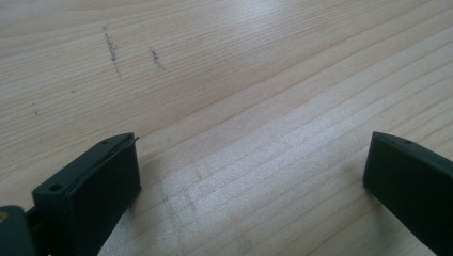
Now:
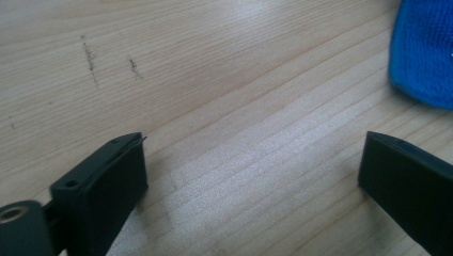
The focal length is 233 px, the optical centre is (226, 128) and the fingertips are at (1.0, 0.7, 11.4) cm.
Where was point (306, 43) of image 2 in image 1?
[327, 39]
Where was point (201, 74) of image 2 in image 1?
[224, 67]
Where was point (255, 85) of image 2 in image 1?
[278, 80]
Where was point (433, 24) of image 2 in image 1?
out of view
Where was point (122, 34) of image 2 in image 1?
[143, 26]
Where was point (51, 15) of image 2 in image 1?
[73, 6]
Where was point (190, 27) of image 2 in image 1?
[212, 21]
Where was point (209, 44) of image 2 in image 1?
[231, 38]
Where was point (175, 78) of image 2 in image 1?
[198, 70]
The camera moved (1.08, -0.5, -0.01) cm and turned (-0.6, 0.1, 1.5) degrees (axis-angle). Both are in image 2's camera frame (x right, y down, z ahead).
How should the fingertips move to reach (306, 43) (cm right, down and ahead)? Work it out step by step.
In image 1: (327, 39)
Lens distortion: small
Without the rotation = (327, 39) rotated by (0.6, -0.1, -1.5) degrees = (325, 34)
Shift in x = 325 - 306 = 19 px
Pixels from centre = 325 - 226 = 99 px
Depth = (focal length · move right - pixels from centre · move ahead) / shift = (233 · 1.08 - 99 · (-0.01)) / 19 = (251.64 - (-0.99)) / 19 = 252.63 / 19 = 13.3 cm
Right of the camera = (x - centre x) · depth / focal length = (306 - 226) · 13.3 / 233 = 4.6 cm
Down from the camera = (y - centre y) · depth / focal length = (43 - 128) · 13.3 / 233 = -4.9 cm
From the fingertips = (right, down, depth) - fingertips = (4.6, -4.9, 13.3) - (1.0, 0.7, 11.4) = (3.6, -5.6, 1.9) cm
Is that point where the fingertips would close? no
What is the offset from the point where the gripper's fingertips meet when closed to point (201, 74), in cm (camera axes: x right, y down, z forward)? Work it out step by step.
In image 1: (224, 67)
Lens distortion: small
Without the rotation = (224, 67) rotated by (0.6, -0.1, -1.5) degrees = (222, 64)
Shift in x = 222 - 201 = 21 px
Pixels from centre = 222 - 226 = -4 px
Depth = (focal length · move right - pixels from centre · move ahead) / shift = (233 · 1.08 - (-4) · (-0.01)) / 21 = (251.64 - 0.04) / 21 = 251.6 / 21 = 12.0 cm
Right of the camera = (x - centre x) · depth / focal length = (201 - 226) · 12.0 / 233 = -1.3 cm
Down from the camera = (y - centre y) · depth / focal length = (74 - 128) · 12.0 / 233 = -2.8 cm
From the fingertips = (right, down, depth) - fingertips = (-1.3, -2.8, 12.0) - (1.0, 0.7, 11.4) = (-2.3, -3.5, 0.6) cm
Is that point where the fingertips would close? no
